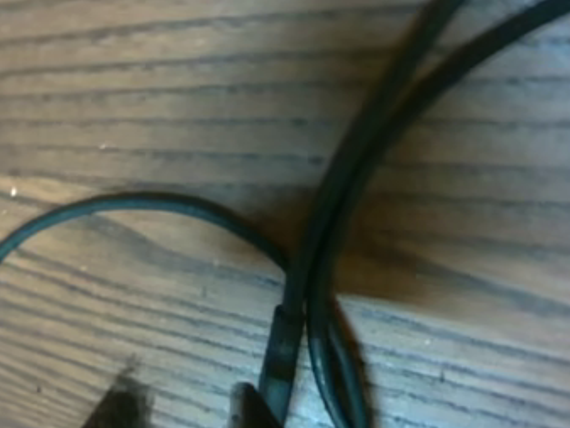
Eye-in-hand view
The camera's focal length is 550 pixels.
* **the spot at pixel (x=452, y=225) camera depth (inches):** 4.3
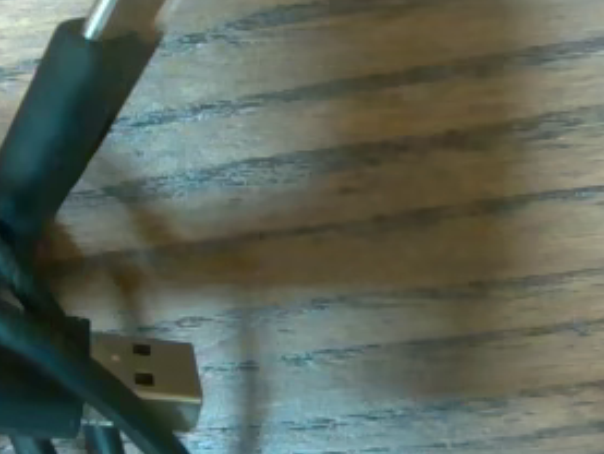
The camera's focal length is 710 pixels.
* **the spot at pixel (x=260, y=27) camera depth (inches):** 3.3
